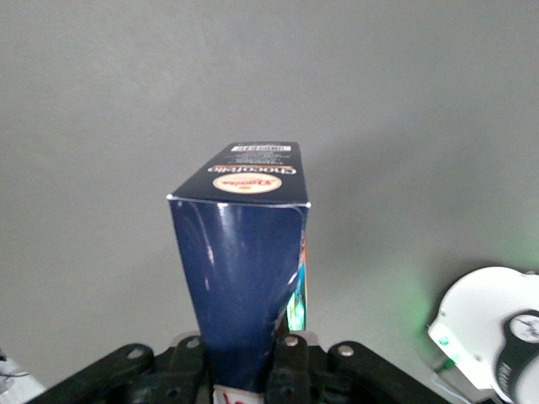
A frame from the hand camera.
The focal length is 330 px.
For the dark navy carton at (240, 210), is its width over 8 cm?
No
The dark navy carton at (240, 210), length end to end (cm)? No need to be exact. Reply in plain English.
The estimated length of the dark navy carton at (240, 210) is 8 cm.
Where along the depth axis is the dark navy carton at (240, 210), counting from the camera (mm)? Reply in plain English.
Seen from the camera, the dark navy carton at (240, 210) lies at a depth of 82 mm.
